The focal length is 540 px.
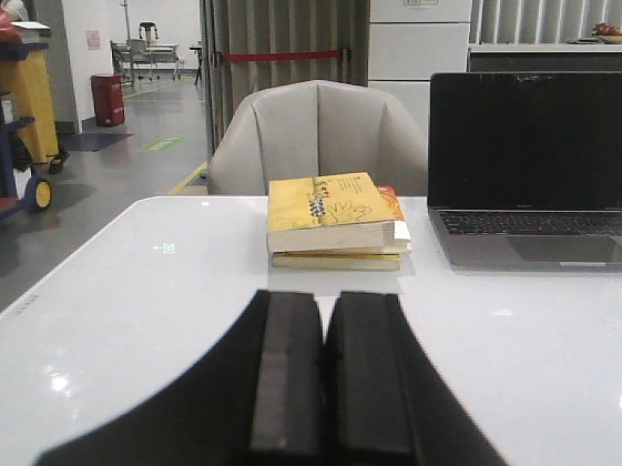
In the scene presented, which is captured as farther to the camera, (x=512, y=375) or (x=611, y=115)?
(x=611, y=115)

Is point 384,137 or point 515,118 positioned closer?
point 515,118

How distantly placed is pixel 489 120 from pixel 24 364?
65.7 cm

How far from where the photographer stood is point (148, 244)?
73.5cm

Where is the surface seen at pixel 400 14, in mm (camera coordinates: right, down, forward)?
(508, -1233, 3022)

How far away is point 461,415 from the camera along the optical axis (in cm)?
7.8

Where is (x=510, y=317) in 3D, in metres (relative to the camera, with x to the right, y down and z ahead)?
(0.196, 0.083, 0.535)

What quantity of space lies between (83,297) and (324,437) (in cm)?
57.8

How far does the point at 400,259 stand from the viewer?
640mm

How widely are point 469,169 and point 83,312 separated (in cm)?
55.7

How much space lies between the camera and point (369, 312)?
0.105 meters

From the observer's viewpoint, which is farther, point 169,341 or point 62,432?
point 169,341

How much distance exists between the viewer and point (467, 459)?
6.8 centimetres

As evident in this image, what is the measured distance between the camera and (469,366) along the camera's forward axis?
0.461 metres

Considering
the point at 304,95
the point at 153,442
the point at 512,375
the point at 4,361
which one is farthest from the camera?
the point at 304,95

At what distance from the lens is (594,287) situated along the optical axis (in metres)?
0.591

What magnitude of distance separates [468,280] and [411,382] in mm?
557

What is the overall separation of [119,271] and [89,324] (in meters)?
0.124

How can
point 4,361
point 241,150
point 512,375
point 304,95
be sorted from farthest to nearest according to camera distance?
point 304,95 > point 241,150 > point 4,361 > point 512,375

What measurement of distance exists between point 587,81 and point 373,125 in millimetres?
474

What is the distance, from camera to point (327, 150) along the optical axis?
1.202m

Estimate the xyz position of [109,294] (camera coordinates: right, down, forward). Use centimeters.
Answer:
(-21.8, 6.6, 60.1)

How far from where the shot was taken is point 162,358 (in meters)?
0.486
